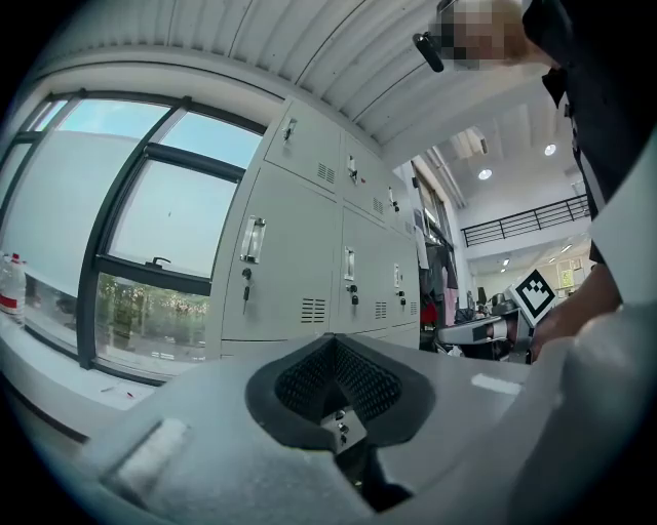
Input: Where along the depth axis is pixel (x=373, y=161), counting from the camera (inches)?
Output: 29.2 in.
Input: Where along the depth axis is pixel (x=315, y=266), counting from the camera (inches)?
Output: 16.1 in.
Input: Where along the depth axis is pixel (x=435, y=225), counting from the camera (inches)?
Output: 142.5 in.
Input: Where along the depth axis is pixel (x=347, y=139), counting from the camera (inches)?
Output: 25.1 in.
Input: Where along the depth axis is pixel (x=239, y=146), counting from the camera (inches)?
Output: 42.3 in.
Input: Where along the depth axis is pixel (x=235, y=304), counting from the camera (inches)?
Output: 10.8 in.
